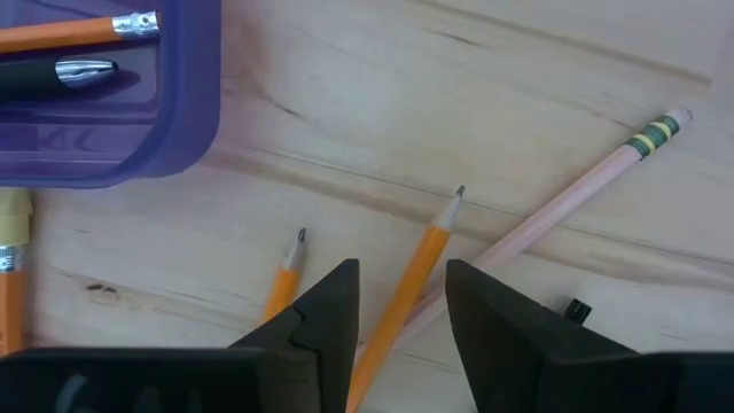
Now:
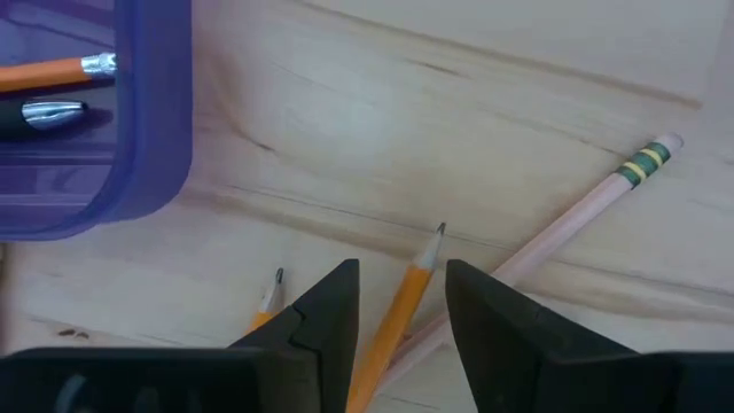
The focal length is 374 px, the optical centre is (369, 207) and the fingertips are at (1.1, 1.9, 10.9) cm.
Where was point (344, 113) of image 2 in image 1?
[367, 80]
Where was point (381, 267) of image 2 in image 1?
[399, 229]
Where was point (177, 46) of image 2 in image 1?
[209, 9]
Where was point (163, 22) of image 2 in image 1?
out of view
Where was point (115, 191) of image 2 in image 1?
[149, 150]
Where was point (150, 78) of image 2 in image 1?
[188, 38]
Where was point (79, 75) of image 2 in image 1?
[111, 34]
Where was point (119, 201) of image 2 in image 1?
[152, 160]
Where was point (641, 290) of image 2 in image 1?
[645, 257]
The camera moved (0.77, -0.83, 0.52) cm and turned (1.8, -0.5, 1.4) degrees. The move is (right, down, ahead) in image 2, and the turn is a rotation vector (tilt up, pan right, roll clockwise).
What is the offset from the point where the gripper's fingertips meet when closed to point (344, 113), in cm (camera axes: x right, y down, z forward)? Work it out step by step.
Same point in image 1: (367, 80)
Lens distortion: small
Corrected for the turn = (367, 80) rotated by (-1.8, 0.5, -1.4) degrees = (367, 93)
Parallax in x = 367 - 344 = 23 px
Pixels from centre = 367 - 369 = -2 px
Depth = (focal length * move right - pixels from centre * move ahead) / parallax = (374 * 0.77 - (-2) * 0.52) / 23 = (287.98 - (-1.04)) / 23 = 289.02 / 23 = 12.6 cm
Right of the camera = (x - centre x) * depth / focal length = (344 - 369) * 12.6 / 374 = -0.8 cm
Down from the camera = (y - centre y) * depth / focal length = (113 - 207) * 12.6 / 374 = -3.2 cm
From the fingertips = (right, down, depth) - fingertips = (-0.8, -3.2, 12.6) - (1.1, 1.9, 10.9) = (-1.9, -5.1, 1.7) cm
Between the fingers? no
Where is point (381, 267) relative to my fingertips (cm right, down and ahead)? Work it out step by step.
Same point in image 1: (399, 229)
Lens distortion: small
Corrected for the turn = (399, 229) rotated by (-1.8, 0.5, -1.4) degrees = (403, 240)
Parallax in y = 240 - 267 = -27 px
Pixels from centre = 240 - 207 = 33 px
Depth = (focal length * move down - pixels from centre * move ahead) / parallax = (374 * (-0.83) - 33 * 0.52) / (-27) = (-310.42 - 17.16) / (-27) = -327.58 / (-27) = 12.1 cm
Right of the camera = (x - centre x) * depth / focal length = (381 - 369) * 12.1 / 374 = 0.4 cm
Down from the camera = (y - centre y) * depth / focal length = (267 - 207) * 12.1 / 374 = 1.9 cm
From the fingertips = (right, down, depth) - fingertips = (0.4, 1.9, 12.1) - (1.1, 1.9, 10.9) = (-0.7, 0.0, 1.2) cm
Between the fingers? maybe
